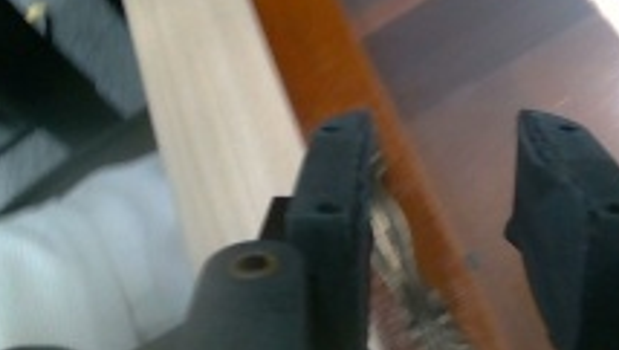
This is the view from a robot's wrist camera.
### For this image, is the camera closer to point column 177, row 186 or not, when compared with point column 238, row 282? Return a boolean.
false

### Find the distance between point column 235, row 27 and the camera. I need it in centimetres. Round it.
26 cm

### Give me the direct distance from point column 128, row 218 to point column 238, row 282. I need it in centimetres. Round it.
30 cm

### Relative to the camera, is point column 577, row 163 farther off than point column 579, row 94? Return a boolean.
false

### What is the distance between point column 56, row 250 and point column 177, row 186, measured point to point? I need it in centimetres. Round it.
13 cm

### how far away is point column 56, row 250 from the camera in this shot
I need it in centimetres. Round it.
35 cm

### Distance of point column 579, row 94 relative to point column 577, row 163? I need it in centimetres. Round it.
11 cm

